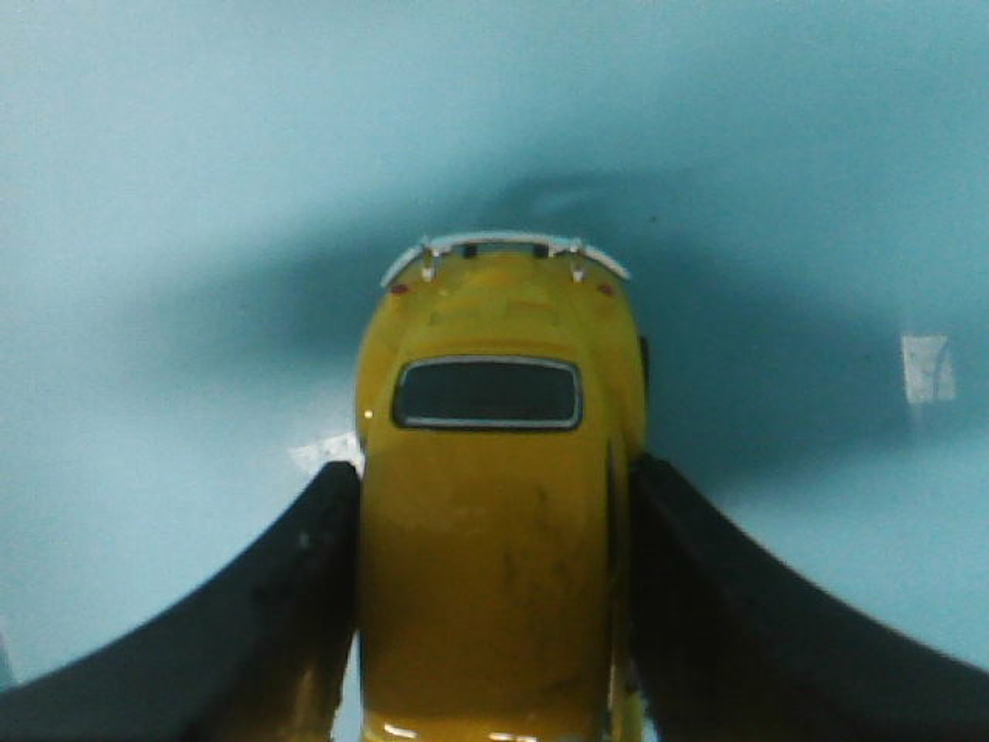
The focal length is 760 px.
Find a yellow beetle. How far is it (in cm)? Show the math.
Position in the image: (502, 379)
Edges: (363, 486), (626, 486)
Span in pixels = 626 - 363 = 263 px
Actual span ≈ 3.7 cm
Depth = focal length · actual span / span in pixels = 760 · 3.7 / 263 = 10.7 cm
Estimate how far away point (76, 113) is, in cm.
13.3
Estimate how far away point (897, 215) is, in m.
0.12
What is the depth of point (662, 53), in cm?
12.2
